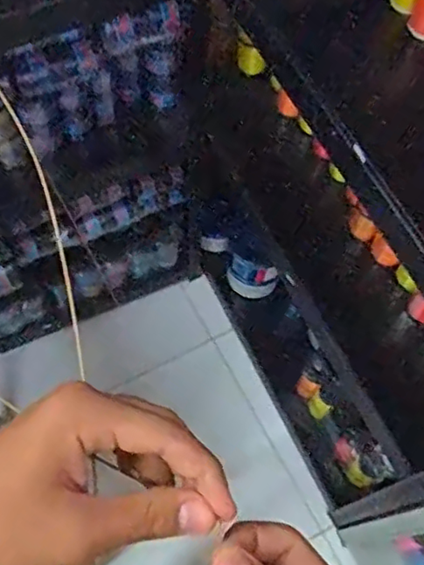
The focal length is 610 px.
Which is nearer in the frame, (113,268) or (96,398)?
(96,398)

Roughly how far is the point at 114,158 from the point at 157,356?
1.919ft

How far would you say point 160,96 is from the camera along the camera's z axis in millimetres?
1052

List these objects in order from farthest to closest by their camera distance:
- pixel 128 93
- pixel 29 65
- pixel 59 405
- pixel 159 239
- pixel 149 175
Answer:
pixel 159 239 → pixel 149 175 → pixel 128 93 → pixel 29 65 → pixel 59 405

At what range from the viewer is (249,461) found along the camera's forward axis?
1453 millimetres

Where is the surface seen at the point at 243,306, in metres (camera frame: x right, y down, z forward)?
(0.076, 0.059, 1.474)

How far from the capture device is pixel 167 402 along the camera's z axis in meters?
1.512

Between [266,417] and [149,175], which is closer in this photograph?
[149,175]

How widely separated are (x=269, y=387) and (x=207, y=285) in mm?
289

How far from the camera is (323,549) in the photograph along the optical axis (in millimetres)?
1289

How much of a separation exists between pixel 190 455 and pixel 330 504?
1.126 metres

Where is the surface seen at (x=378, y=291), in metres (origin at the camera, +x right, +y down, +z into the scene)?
(0.272, 0.015, 0.994)

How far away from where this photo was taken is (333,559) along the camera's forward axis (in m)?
1.289

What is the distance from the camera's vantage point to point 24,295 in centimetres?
132.0

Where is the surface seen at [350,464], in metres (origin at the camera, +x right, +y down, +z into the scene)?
(0.279, 0.369, 1.220)

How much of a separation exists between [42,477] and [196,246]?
1.216m

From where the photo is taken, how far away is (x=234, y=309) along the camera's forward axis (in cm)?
148.1

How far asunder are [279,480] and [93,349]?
21.89 inches

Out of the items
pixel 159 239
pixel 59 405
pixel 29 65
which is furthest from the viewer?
pixel 159 239

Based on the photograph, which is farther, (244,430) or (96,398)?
(244,430)

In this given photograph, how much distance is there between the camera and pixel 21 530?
0.248m

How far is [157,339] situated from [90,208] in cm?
46.5

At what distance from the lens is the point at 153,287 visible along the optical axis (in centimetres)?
149.6
